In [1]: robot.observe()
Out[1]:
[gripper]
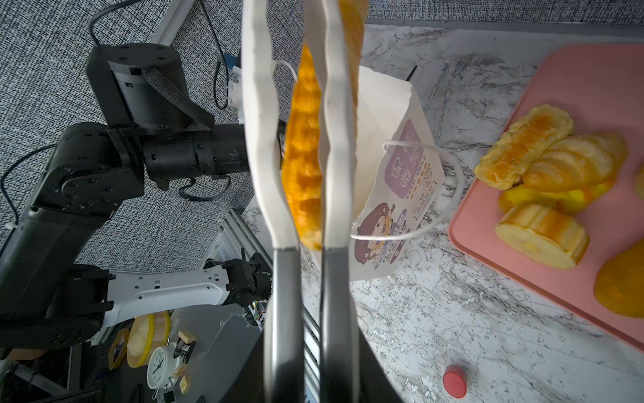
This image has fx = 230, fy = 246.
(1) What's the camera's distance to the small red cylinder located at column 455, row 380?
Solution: It's about 0.322 m away.
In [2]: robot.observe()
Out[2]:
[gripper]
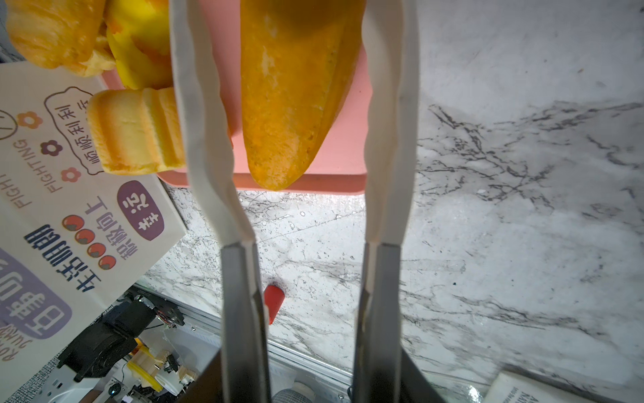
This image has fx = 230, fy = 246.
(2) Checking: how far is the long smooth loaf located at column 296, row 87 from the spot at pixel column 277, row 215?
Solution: Around 0.150 m, point to point.
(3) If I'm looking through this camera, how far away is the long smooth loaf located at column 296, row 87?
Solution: Looks like 0.111 m.
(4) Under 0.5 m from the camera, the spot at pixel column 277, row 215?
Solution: Yes.
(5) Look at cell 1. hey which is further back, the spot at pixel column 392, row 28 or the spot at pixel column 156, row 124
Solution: The spot at pixel column 392, row 28, I'd say.
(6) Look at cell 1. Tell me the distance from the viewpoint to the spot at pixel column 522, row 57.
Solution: I'd estimate 0.430 m.
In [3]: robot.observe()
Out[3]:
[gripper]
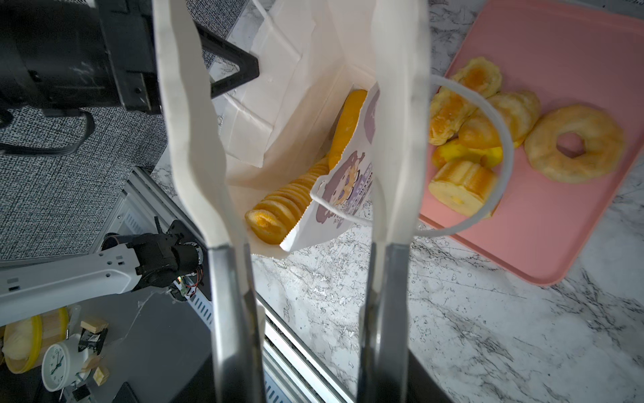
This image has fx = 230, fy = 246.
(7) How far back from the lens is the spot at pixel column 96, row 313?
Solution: I'd say 0.605 m.
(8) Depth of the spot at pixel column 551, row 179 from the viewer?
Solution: It's about 0.337 m away.
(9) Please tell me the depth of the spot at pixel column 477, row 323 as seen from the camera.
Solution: Roughly 0.348 m.
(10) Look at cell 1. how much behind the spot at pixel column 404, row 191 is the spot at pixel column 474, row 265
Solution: The gap is 0.082 m.
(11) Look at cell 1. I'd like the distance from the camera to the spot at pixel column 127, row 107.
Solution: Close to 0.200 m.
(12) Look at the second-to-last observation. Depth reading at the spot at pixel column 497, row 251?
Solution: Approximately 0.170 m.
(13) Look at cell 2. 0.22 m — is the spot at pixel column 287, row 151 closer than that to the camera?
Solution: Yes.
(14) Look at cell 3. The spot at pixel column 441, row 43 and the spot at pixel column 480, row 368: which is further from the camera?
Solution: The spot at pixel column 441, row 43 is the farther one.
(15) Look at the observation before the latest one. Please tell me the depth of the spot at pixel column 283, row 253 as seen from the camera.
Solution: That's 0.267 m.
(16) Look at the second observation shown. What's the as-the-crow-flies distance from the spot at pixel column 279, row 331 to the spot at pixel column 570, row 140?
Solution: About 0.398 m apart.
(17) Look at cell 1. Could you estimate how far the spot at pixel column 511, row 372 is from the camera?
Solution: Around 0.320 m.
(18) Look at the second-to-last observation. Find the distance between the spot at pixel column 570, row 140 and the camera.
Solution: 0.124 m.
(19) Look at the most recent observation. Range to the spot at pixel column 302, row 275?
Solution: The depth is 0.445 m.
